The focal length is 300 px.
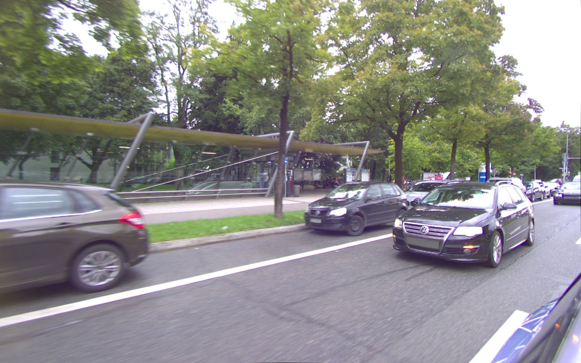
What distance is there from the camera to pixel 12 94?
15.5 meters

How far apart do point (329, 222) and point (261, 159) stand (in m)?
15.2

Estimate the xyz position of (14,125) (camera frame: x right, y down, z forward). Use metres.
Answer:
(-11.62, -2.14, 12.84)

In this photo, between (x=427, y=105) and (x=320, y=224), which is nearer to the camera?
(x=320, y=224)

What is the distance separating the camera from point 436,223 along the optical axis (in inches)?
209

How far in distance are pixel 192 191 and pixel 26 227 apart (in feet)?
41.2

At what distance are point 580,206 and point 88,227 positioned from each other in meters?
22.9

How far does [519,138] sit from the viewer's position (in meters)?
24.2

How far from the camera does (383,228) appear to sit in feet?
30.5

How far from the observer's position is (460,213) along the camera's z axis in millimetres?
5381

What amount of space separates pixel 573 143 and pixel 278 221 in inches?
3206

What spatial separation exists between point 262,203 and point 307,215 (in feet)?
21.8

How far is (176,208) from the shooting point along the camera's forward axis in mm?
12291

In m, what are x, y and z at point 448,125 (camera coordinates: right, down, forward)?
(10.83, -3.38, 20.16)

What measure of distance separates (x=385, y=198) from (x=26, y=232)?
835cm

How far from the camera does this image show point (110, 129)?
14270 mm

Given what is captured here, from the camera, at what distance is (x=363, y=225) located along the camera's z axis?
27.0 ft

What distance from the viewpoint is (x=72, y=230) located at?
3874mm

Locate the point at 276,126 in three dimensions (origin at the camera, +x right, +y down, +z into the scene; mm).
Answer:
(-996, -5025, 30278)

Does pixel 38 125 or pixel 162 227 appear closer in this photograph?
pixel 162 227

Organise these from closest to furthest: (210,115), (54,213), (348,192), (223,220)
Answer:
(54,213) < (223,220) < (348,192) < (210,115)

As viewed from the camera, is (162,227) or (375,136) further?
(375,136)

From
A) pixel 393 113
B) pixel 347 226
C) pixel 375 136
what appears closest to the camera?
pixel 347 226
